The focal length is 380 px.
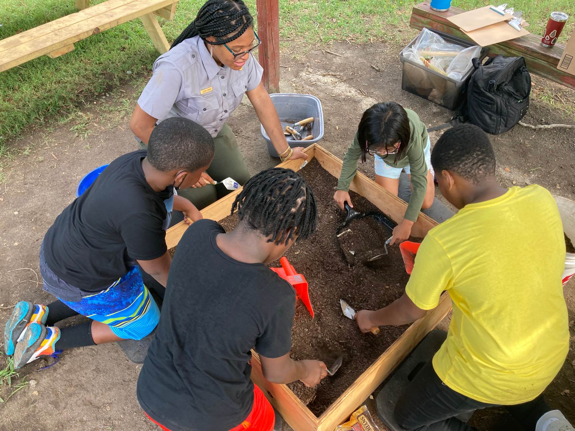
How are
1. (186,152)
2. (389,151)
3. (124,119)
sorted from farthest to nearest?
(124,119), (389,151), (186,152)

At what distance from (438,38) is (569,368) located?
331cm

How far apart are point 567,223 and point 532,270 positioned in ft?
4.34

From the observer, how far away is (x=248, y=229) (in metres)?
1.16

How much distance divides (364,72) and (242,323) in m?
3.92

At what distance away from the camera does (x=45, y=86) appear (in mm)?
4113

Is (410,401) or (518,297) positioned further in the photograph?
(410,401)

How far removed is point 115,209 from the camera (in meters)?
1.45

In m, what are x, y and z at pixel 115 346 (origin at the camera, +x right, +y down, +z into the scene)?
(-1.02, 0.78, 2.25)

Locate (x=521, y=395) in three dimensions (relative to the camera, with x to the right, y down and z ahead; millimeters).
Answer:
(854, 658, 1376)

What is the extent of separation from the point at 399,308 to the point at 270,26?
2.94 metres

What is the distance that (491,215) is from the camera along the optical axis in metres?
1.21

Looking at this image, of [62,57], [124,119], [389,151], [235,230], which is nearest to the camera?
[235,230]

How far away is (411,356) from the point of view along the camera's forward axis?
2025mm

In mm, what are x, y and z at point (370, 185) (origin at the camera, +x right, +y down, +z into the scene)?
(552, -202, 2508)

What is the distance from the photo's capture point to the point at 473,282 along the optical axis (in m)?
1.24

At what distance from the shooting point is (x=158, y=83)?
194 centimetres

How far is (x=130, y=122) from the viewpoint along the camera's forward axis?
2.03 m

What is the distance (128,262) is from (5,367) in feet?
3.78

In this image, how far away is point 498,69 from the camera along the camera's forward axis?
332cm

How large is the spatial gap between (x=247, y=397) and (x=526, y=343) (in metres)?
0.98

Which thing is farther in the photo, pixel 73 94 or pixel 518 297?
pixel 73 94

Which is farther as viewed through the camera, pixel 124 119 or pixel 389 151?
pixel 124 119
